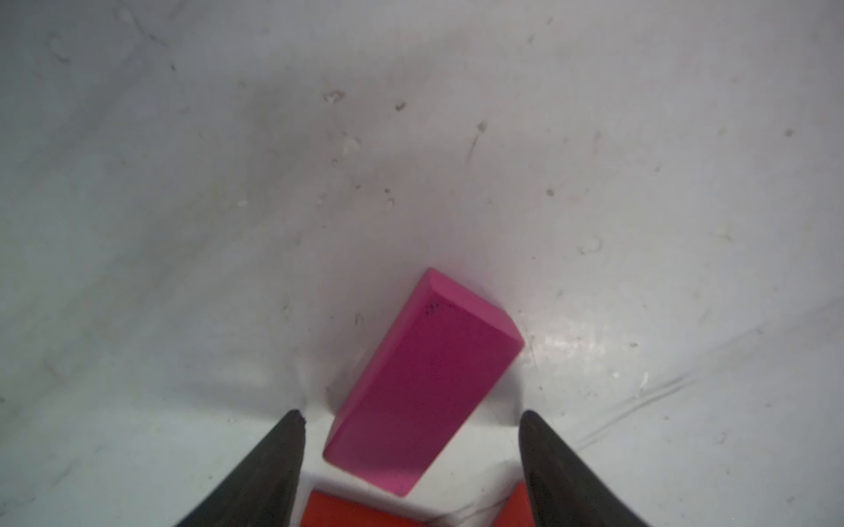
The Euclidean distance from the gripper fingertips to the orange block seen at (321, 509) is 2 inches.
